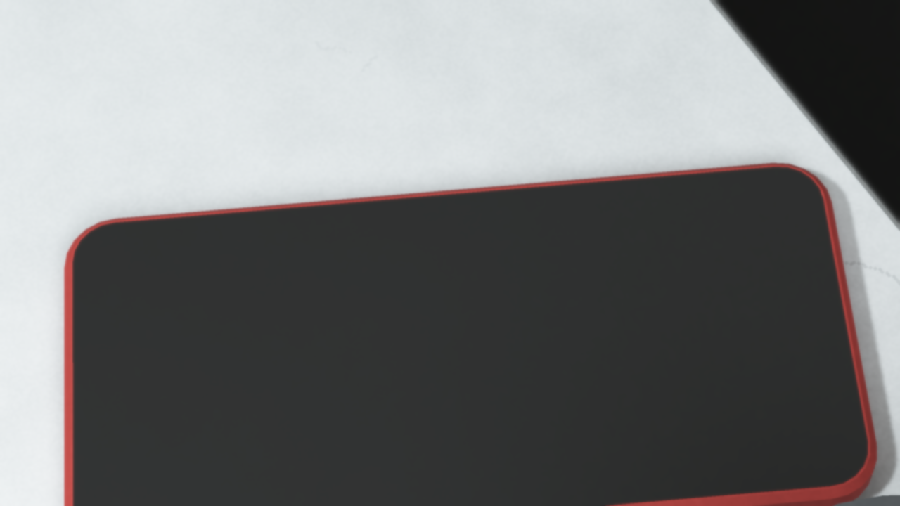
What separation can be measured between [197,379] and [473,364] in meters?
0.055

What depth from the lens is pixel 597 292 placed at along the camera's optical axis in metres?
0.491

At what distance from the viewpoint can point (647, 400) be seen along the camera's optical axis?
1.571 ft

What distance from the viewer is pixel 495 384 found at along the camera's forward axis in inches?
18.96

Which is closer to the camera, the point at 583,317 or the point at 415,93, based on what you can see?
the point at 583,317

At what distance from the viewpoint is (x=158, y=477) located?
1.554 feet

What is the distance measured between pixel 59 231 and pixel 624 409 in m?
0.127

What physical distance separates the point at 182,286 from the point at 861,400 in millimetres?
139

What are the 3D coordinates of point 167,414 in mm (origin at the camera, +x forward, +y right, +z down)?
(481, -56, 32)

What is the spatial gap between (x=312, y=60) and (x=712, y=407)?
123mm

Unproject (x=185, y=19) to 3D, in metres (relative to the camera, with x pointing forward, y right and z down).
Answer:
(0.538, -0.059, -0.052)

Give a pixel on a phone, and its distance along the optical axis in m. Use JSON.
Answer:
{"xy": [472, 349], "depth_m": 0.486}

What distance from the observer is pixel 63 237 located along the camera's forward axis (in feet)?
1.677

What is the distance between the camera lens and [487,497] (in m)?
0.469

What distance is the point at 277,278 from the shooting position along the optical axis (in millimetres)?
495

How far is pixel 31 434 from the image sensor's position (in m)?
0.488

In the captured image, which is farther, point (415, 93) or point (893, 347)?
point (415, 93)
